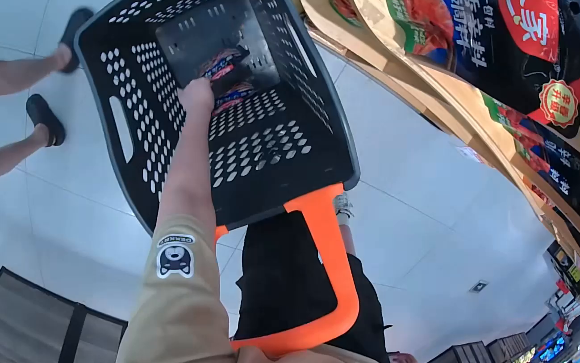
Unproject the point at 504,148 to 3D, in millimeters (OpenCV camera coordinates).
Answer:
(423, -73, 416)

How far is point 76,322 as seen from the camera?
4.393ft

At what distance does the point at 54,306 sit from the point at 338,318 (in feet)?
8.347

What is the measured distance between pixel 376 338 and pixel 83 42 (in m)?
0.860

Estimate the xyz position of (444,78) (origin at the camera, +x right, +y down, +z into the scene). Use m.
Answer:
(0.229, -0.154, 0.340)

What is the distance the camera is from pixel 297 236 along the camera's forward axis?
1.488 feet

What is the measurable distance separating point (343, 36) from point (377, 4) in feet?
1.005

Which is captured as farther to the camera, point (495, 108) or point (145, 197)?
point (145, 197)

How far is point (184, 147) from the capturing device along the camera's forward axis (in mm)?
376

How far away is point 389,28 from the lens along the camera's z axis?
294 mm

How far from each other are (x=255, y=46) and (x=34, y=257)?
2.080 metres

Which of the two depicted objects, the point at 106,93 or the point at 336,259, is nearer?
the point at 336,259

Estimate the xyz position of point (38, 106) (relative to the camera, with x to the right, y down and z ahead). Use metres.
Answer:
(-1.055, -0.345, 0.762)

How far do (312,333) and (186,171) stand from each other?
0.848 feet

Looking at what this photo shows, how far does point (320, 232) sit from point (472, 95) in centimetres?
32.9

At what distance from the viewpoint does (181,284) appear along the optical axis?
0.673ft

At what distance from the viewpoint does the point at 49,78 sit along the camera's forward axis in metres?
0.739

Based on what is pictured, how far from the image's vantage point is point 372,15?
285 mm

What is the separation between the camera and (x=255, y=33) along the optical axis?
0.775m

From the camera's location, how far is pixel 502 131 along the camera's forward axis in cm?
38.9
